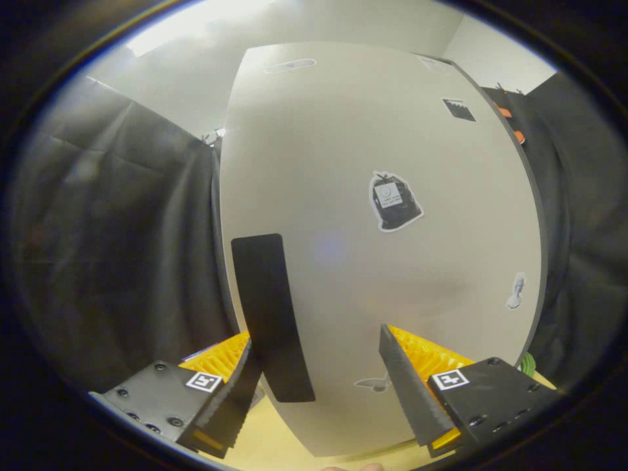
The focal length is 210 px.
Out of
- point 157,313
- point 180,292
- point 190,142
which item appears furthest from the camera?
point 190,142

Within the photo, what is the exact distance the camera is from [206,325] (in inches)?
27.75

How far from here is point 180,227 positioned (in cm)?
72.5

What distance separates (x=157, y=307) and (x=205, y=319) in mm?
226

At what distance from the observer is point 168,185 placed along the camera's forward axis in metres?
0.681

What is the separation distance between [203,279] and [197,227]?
0.246 meters

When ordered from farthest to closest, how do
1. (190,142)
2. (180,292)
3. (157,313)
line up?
(190,142) → (180,292) → (157,313)

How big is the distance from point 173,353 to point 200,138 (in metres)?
1.143

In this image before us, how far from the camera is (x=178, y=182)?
0.735 m

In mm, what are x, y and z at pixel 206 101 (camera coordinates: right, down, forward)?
(-702, -976, 960)

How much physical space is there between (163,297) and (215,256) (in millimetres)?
345

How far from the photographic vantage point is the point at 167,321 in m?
0.548

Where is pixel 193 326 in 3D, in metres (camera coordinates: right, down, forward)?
(-0.458, 0.381, 0.642)

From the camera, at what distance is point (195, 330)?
640mm

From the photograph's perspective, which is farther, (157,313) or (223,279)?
(223,279)

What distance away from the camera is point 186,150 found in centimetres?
78.4

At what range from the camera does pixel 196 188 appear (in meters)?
0.841

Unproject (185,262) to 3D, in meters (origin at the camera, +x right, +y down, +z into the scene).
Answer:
(-0.495, 0.112, 0.712)

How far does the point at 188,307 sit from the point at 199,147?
2.734ft

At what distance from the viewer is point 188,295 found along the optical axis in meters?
0.678

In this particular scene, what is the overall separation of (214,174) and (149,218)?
0.497m

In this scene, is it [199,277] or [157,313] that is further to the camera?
[199,277]
